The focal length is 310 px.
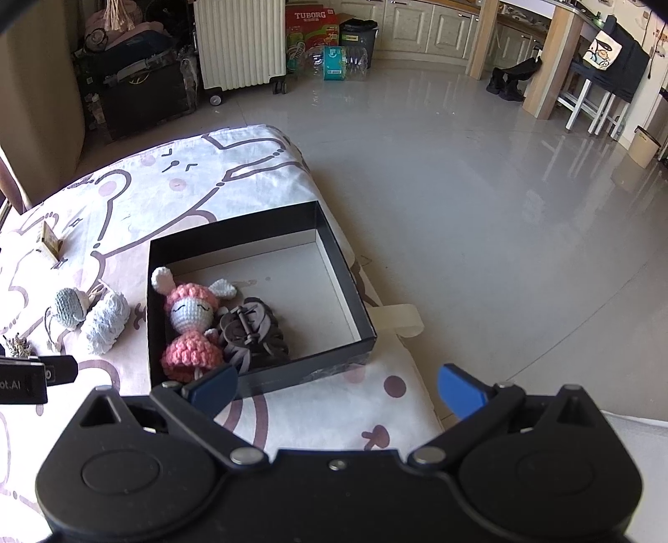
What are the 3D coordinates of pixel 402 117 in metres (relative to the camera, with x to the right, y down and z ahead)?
(0.225, -0.630, 0.990)

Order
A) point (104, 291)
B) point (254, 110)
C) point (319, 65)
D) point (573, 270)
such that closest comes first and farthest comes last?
1. point (104, 291)
2. point (573, 270)
3. point (254, 110)
4. point (319, 65)

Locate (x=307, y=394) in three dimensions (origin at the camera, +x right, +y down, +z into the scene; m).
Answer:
(-0.032, 0.099, 0.290)

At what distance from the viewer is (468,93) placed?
1282mm

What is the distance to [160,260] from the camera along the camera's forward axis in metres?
0.31

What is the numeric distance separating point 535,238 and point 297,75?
48.41 inches

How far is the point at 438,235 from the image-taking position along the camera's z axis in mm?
662

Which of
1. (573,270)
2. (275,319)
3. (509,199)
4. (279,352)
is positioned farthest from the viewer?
(509,199)

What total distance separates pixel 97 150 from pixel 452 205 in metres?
1.28

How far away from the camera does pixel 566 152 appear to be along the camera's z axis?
3.469 feet

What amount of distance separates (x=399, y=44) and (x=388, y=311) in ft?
6.26

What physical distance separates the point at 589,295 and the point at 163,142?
1369 millimetres

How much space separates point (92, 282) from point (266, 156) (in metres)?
0.36

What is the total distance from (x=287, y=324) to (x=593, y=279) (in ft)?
2.62

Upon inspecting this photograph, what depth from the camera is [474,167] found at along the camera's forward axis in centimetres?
84.3

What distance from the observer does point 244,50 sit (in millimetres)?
883

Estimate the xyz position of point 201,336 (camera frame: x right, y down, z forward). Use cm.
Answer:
(-13.2, 4.2, 27.4)

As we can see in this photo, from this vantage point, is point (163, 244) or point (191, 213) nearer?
point (163, 244)

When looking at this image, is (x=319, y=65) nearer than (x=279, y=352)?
No

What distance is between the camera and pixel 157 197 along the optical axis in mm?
438

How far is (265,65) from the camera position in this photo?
37.99 inches

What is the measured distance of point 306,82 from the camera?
3.787ft
